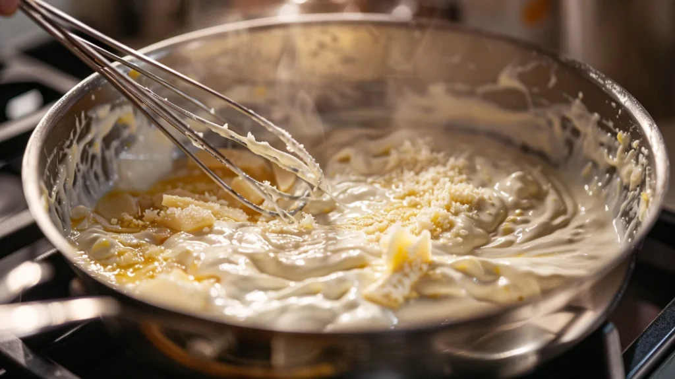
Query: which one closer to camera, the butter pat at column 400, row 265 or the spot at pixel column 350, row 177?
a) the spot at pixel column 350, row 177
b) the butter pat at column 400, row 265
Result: b) the butter pat at column 400, row 265
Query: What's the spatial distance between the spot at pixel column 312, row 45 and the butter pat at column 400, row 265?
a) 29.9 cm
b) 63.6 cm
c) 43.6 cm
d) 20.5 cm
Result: d) 20.5 cm
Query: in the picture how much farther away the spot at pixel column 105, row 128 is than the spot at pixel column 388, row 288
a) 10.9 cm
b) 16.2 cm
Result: a) 10.9 cm
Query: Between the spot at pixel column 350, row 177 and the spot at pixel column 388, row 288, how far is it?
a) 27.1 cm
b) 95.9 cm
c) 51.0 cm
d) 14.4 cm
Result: d) 14.4 cm
